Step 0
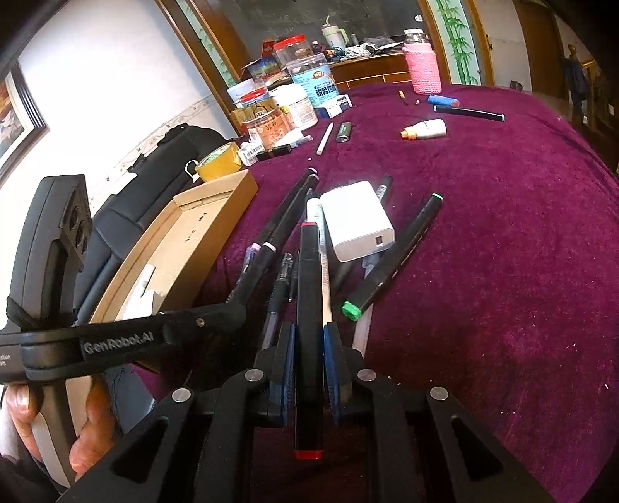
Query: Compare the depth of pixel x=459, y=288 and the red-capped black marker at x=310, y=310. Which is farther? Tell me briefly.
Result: Pixel x=459, y=288 is further.
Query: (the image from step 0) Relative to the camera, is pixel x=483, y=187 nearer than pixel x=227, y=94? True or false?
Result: true
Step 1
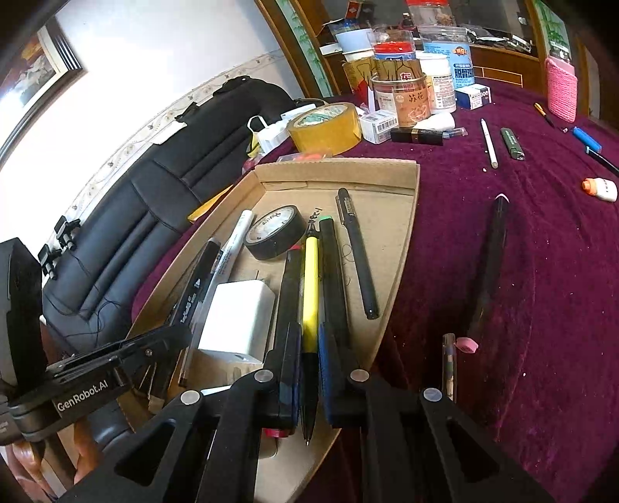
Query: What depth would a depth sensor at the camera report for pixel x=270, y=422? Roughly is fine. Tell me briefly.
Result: It's 7 centimetres away.
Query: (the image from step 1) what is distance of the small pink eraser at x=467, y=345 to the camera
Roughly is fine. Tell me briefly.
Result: 11 centimetres or so.
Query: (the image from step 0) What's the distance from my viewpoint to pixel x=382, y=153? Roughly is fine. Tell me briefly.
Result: It's roughly 30 centimetres from the lens.
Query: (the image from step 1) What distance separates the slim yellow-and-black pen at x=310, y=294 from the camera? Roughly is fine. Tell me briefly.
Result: Approximately 14 centimetres.
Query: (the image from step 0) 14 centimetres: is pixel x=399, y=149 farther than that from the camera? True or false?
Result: true
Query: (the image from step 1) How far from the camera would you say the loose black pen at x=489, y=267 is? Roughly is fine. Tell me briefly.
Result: About 13 centimetres from the camera.
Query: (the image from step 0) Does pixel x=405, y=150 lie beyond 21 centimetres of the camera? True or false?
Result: true
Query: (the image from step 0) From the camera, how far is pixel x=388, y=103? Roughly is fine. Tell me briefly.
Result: Maybe 44 centimetres.
